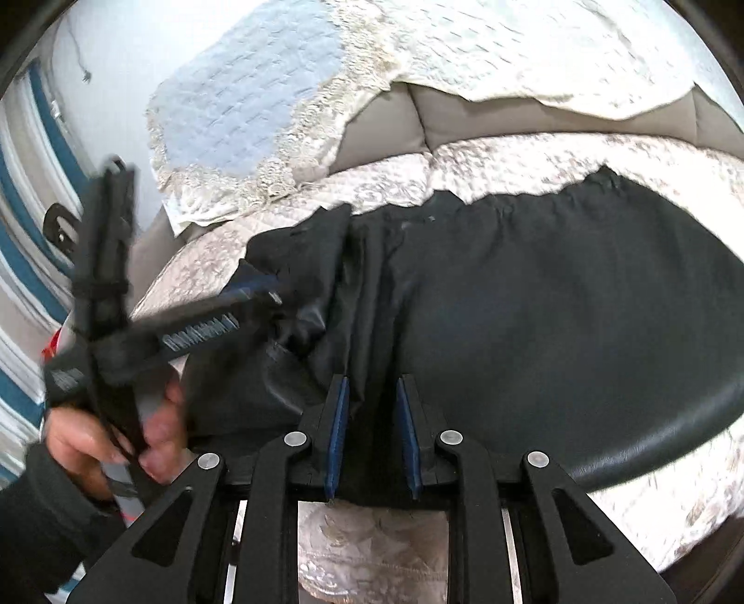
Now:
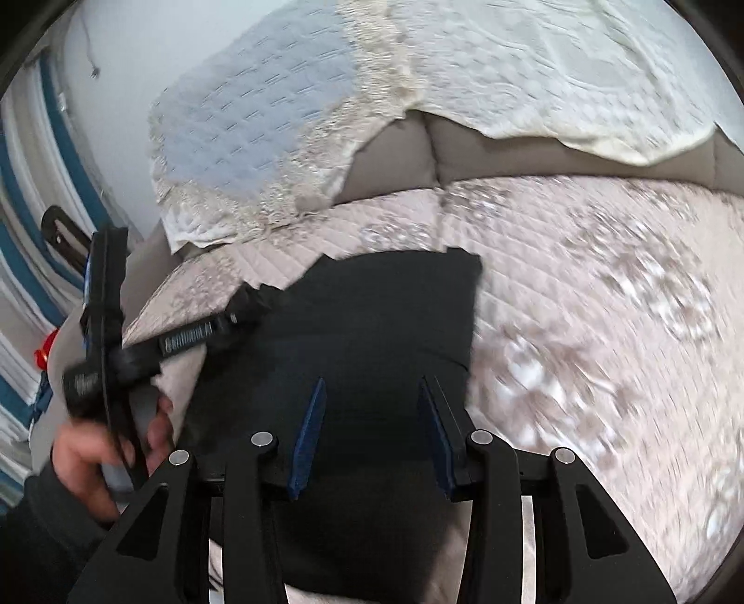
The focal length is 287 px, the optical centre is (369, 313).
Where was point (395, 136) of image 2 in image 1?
[383, 106]
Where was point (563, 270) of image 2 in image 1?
hidden
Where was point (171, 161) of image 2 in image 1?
[171, 148]
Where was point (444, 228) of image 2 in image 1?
[433, 180]
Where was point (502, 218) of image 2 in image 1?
[487, 167]
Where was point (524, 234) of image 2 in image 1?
[507, 178]
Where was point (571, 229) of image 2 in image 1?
[550, 172]
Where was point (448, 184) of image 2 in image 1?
[436, 148]
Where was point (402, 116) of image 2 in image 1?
[388, 88]
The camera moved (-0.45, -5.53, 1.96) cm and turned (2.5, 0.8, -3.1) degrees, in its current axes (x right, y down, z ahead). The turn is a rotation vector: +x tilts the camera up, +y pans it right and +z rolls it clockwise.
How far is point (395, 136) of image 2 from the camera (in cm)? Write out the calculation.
Match in image 1: (383, 106)
Lens distortion: too large to triangulate
Depth ≈ 43.5 cm
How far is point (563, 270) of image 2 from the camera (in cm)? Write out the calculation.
Match in image 1: hidden, so can't triangulate
Depth ≈ 23.7 cm
